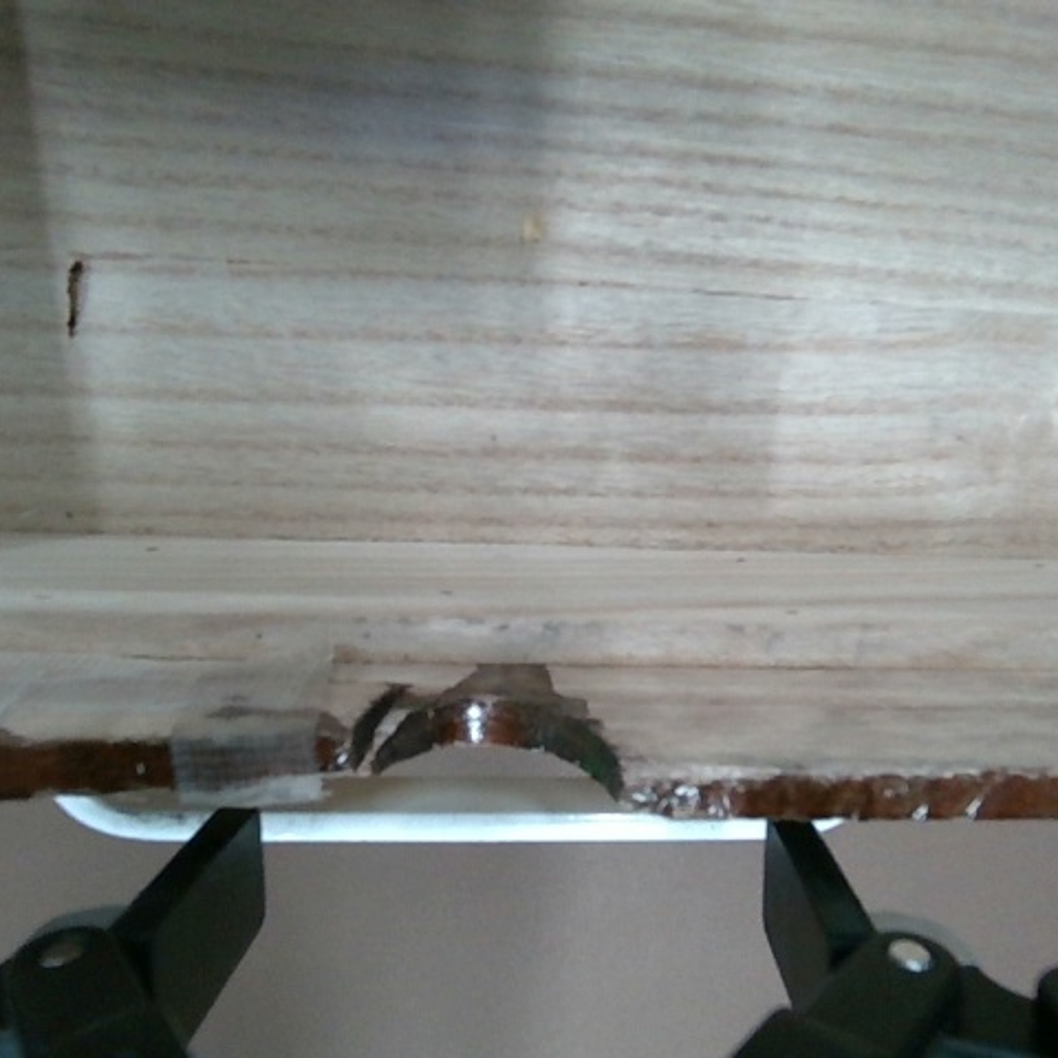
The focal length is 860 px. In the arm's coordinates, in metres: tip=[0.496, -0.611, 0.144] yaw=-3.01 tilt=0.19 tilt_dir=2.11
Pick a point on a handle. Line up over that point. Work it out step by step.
Handle: at (408, 818)
Going straight down, the gripper lands at: (510, 762)
Offset right in the image ≈ -0.019 m
Offset up in the image ≈ 0.012 m, ignoring height (the point only appears below the landing spot because of the viewpoint)
Image right, in the arm's axes = (cos(yaw), sin(yaw)) = (cos(-3.01), sin(-3.01)) = (-0.991, -0.131)
Image up, in the arm's axes = (-sin(yaw), cos(yaw)) = (0.131, -0.991)
Move = offset right × image right + offset up × image up = -0.019 × (-0.991, -0.131) + 0.012 × (0.131, -0.991) = (0.020, -0.009) m
Target = tip + move = (0.496, -0.611) + (0.020, -0.009) = (0.516, -0.620) m
Distance to move = √(0.020² + (-0.009)²) = 0.022 m
Lined up before the move (within 0.02 m)? 0.022 ≥ 0.02, so no
